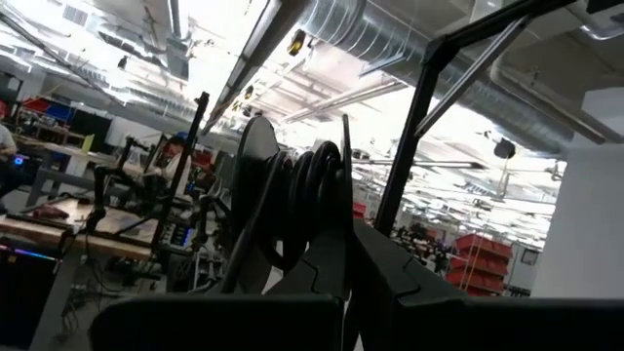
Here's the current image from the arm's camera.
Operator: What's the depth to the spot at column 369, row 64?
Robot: Around 298.2 cm.
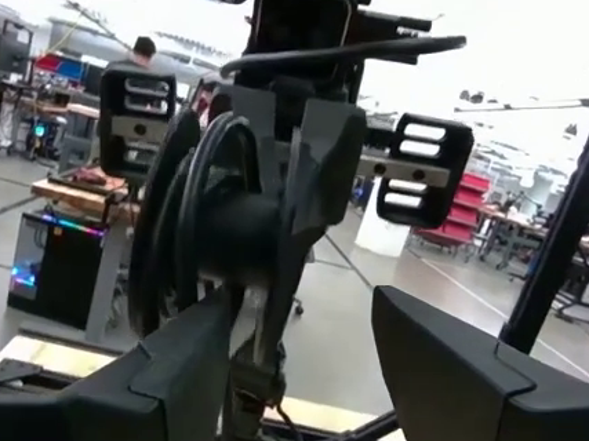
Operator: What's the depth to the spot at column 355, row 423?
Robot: Around 82.7 cm.
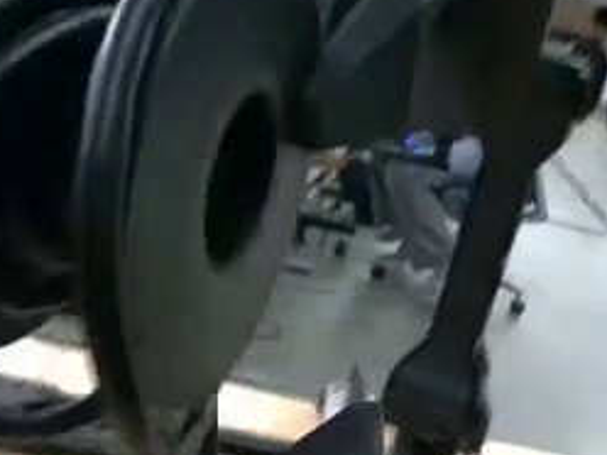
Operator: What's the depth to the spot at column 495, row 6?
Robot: Around 17.2 cm.
